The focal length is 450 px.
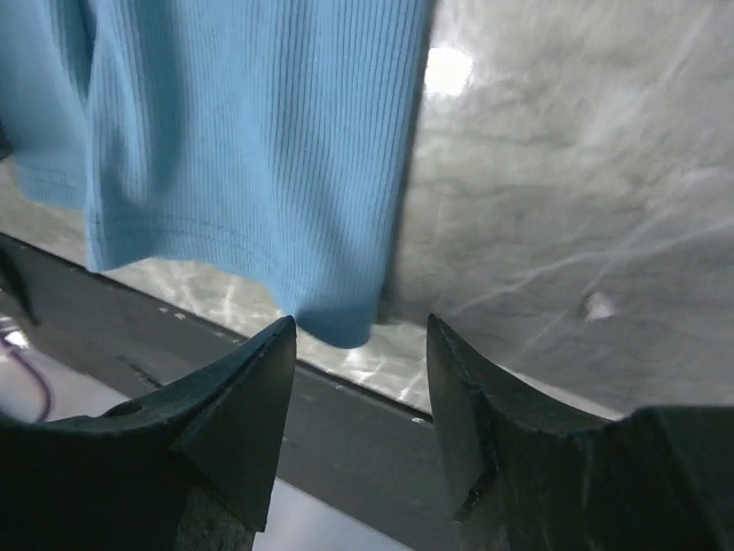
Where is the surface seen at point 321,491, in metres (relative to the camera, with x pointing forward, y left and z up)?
(0.266, 0.032, -0.129)

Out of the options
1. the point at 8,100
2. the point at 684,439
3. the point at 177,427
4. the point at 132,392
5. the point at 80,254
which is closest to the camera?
the point at 684,439

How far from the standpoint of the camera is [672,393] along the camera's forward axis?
121 millimetres

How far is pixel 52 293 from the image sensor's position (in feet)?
0.95

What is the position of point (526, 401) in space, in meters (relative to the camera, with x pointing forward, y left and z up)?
(0.080, -0.027, -0.023)

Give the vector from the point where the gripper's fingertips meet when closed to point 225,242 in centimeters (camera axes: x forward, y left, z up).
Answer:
(2.0, 5.1, 3.0)

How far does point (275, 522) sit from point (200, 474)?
31.1 centimetres

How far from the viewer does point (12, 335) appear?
38.0 centimetres

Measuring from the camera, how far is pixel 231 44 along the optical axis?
0.12 metres

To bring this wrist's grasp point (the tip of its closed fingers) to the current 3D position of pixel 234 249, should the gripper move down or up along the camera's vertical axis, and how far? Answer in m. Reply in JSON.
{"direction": "up", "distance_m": 0.027}

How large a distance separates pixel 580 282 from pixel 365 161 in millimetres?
65

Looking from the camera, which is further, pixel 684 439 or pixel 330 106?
pixel 330 106

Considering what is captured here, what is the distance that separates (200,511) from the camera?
71mm

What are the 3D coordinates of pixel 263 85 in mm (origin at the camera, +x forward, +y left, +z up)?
(119, 30, 50)

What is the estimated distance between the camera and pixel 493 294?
131 mm

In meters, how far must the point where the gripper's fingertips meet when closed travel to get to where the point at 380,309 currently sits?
0.01

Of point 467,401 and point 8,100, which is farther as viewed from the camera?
point 8,100

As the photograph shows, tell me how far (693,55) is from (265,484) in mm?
127

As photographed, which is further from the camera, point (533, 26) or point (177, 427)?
point (533, 26)

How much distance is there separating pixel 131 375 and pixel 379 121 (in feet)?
0.90

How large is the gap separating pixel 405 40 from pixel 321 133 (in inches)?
1.34

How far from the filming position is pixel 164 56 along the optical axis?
0.13 metres

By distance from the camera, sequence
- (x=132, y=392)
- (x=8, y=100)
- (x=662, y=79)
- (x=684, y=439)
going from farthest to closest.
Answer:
(x=132, y=392), (x=8, y=100), (x=662, y=79), (x=684, y=439)

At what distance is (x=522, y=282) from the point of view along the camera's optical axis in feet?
0.41

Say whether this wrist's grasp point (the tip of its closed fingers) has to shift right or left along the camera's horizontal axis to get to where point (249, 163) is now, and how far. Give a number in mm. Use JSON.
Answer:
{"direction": "left", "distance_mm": 35}

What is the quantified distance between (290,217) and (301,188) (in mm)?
10

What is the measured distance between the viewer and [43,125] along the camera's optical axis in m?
0.18
